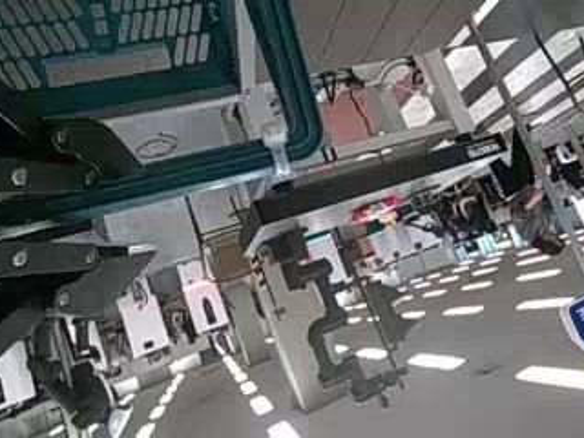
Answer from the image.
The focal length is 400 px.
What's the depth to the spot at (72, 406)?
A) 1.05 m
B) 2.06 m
B
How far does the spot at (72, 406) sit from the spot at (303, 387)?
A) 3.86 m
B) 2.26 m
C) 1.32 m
A
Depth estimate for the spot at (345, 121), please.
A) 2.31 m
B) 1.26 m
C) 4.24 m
A
